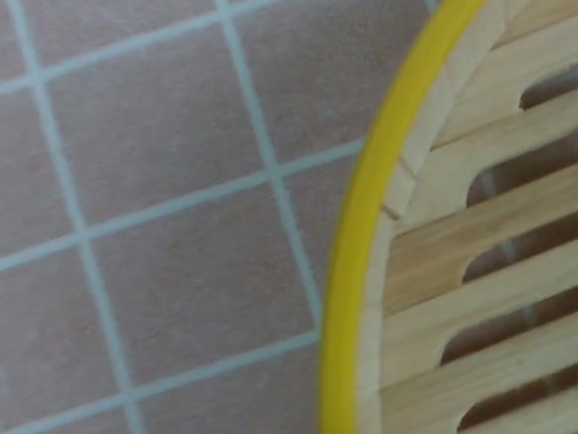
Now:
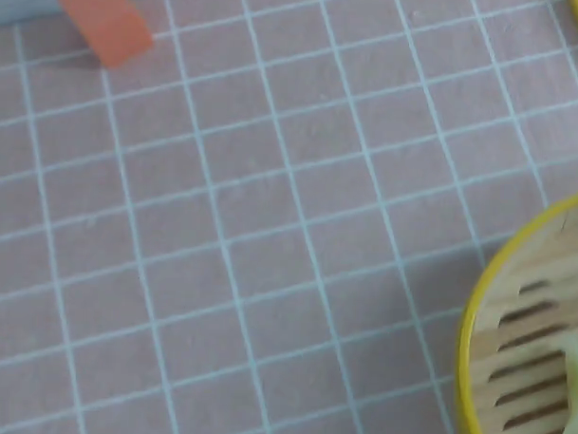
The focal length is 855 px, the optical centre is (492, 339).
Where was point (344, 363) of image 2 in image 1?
[103, 289]
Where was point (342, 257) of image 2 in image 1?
[84, 9]
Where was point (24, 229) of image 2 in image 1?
out of view
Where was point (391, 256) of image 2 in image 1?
[205, 2]
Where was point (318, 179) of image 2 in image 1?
out of view
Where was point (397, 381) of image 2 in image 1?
[233, 329]
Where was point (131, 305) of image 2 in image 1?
out of view
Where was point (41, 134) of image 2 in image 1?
out of view
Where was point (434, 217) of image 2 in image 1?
out of view
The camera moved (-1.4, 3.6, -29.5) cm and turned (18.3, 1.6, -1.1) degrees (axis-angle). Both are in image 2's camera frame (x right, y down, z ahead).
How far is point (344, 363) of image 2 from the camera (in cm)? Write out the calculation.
In image 1: (103, 289)
Lens distortion: small
Corrected for the turn = (103, 289) rotated by (-18.3, -1.6, 1.1) degrees = (59, 560)
Disparity in x = 59 - 344 = -285 px
Pixels from centre = 59 - 492 = -433 px
Depth = (focal length · move right - pixels from centre · move ahead) / disparity = (855 · (-1.4) - (-433) · (-29.5)) / (-285) = (-1197 - 12773.5) / (-285) = -13970.5 / (-285) = 49.0 cm
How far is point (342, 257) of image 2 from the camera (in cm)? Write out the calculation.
In image 1: (84, 9)
Lens distortion: small
Corrected for the turn = (84, 9) rotated by (-18.3, -1.6, 1.1) degrees = (87, 287)
Disparity in x = 87 - 342 = -255 px
Pixels from centre = 87 - 492 = -405 px
Depth = (focal length · move right - pixels from centre · move ahead) / disparity = (855 · (-1.4) - (-405) · (-29.5)) / (-255) = (-1197 - 11947.5) / (-255) = -13144.5 / (-255) = 51.5 cm
